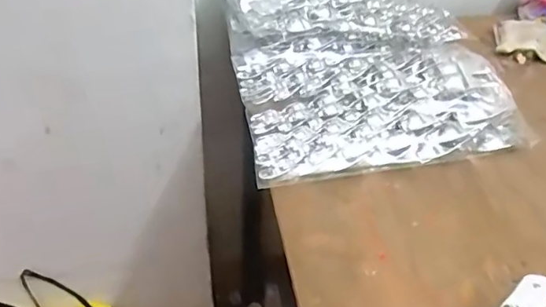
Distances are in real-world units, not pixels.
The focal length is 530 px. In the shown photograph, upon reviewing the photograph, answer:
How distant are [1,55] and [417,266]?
54.5cm

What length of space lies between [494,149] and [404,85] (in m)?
0.12

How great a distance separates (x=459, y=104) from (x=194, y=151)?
1.329 feet

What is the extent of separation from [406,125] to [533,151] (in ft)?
0.50

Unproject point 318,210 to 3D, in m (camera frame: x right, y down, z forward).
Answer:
(0.042, 0.053, 0.491)

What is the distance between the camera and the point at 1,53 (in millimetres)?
647

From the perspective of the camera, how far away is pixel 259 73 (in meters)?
0.65

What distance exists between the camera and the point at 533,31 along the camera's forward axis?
77.1 cm

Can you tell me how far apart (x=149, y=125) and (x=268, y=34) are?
237 millimetres

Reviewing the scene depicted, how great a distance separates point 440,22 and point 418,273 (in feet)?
1.39

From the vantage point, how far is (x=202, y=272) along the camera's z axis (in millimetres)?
987

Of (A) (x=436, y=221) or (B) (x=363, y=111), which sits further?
(B) (x=363, y=111)

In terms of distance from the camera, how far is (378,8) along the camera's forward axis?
2.374ft

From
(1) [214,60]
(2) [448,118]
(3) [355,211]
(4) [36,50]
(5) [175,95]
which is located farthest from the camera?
(1) [214,60]

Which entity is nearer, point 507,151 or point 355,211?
point 355,211

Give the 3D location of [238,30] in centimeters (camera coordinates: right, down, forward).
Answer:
(-4.6, -16.7, 70.8)

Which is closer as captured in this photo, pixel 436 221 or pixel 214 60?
pixel 436 221

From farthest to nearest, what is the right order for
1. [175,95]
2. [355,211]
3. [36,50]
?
[175,95], [36,50], [355,211]

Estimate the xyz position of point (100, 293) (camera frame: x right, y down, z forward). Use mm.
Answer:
(-313, 254, 964)

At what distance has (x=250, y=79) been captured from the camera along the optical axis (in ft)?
2.11

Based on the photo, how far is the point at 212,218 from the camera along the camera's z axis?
1.15m

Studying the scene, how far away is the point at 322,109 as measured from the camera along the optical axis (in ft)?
1.95

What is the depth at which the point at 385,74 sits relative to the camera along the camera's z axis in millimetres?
626
